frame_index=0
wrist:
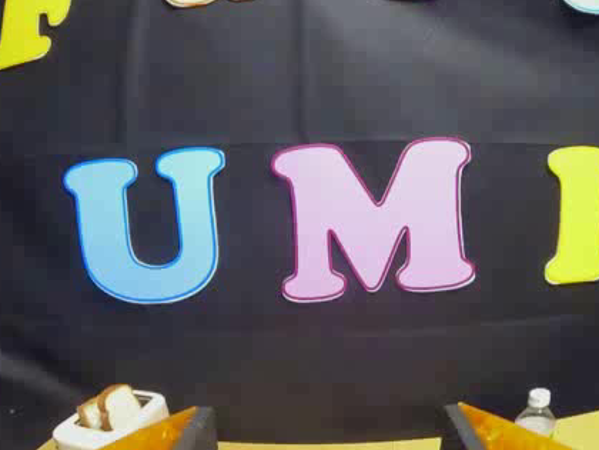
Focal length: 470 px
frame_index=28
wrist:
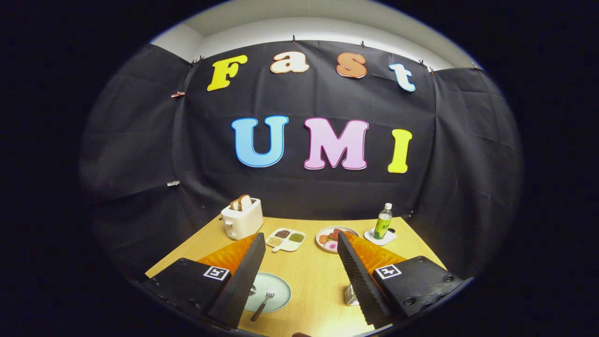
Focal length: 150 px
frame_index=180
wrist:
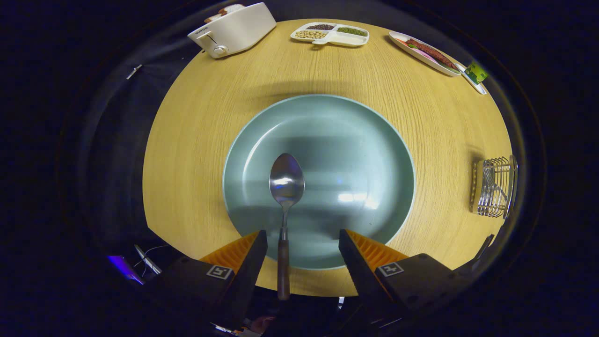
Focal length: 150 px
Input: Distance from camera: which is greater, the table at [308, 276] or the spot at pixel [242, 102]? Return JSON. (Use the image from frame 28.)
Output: {"result": "spot at pixel [242, 102]"}
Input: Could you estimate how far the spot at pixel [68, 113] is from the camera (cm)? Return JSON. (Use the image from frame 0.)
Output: {"result_cm": 88.1}
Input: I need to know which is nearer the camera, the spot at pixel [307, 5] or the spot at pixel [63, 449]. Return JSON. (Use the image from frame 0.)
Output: {"result": "spot at pixel [63, 449]"}
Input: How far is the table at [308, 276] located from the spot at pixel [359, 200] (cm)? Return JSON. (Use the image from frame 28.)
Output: {"result_cm": 63.1}
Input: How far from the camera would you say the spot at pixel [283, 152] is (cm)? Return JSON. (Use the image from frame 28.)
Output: {"result_cm": 84.8}
